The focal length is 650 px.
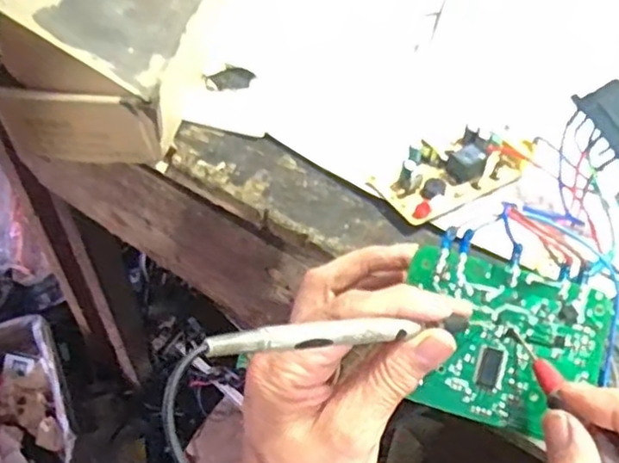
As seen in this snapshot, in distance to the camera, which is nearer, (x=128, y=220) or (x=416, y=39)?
(x=416, y=39)

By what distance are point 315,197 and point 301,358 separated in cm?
13.8

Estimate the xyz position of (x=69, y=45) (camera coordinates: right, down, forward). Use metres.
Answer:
(-0.136, -0.106, 0.370)

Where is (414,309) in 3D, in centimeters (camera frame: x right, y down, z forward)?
(4.6, 3.4, 28.4)

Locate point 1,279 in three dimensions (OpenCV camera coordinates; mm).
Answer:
(-575, 89, 1218)

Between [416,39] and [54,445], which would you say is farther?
[54,445]

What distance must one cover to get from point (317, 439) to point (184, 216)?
0.896 ft

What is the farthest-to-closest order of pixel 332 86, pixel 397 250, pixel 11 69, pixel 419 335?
pixel 332 86
pixel 11 69
pixel 397 250
pixel 419 335

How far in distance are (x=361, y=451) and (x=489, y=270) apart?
109mm

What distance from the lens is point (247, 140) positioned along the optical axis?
1.433ft

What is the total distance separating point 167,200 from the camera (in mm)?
518

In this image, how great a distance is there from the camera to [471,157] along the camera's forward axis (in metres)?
0.390

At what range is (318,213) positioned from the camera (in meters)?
0.387

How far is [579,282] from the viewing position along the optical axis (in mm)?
320

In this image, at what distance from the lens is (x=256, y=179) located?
0.412m

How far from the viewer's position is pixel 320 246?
37.8cm

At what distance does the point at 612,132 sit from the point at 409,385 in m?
0.180

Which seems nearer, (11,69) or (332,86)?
(11,69)

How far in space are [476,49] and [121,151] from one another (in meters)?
0.276

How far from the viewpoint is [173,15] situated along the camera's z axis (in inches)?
16.86

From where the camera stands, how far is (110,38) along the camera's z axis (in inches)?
15.52

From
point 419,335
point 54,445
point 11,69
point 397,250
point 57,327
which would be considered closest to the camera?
point 419,335

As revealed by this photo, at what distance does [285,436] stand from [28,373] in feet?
3.014
